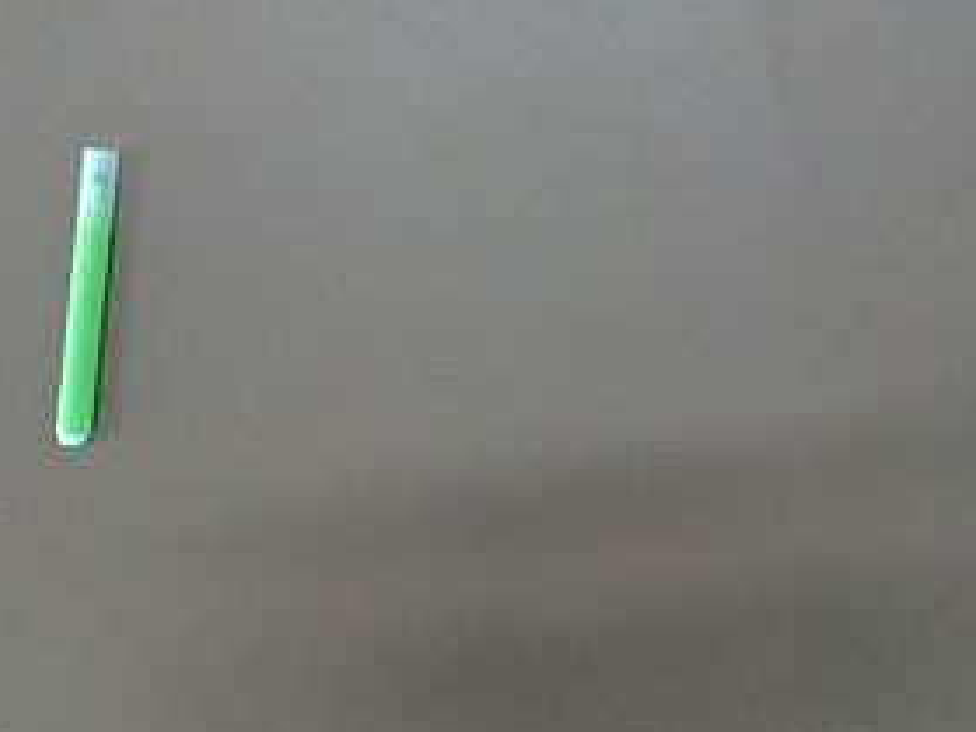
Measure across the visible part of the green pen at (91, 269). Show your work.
Physical size: about 13.0 cm
Edges: (74, 443), (103, 150)
Size in pixels = sqrt((103 - 74)^2 + (443 - 150)^2) = 294 px
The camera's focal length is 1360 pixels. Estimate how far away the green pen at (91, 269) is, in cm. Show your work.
Distance = focal length * physical size / size in pixels = 1360 * 13.0 / 294 = 60.1 cm
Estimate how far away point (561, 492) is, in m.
0.592
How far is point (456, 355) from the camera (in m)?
0.592
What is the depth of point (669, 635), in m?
0.593
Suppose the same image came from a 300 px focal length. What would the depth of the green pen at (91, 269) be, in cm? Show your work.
Distance = focal length * physical size / size in pixels = 300 * 13.0 / 294 = 13.3 cm
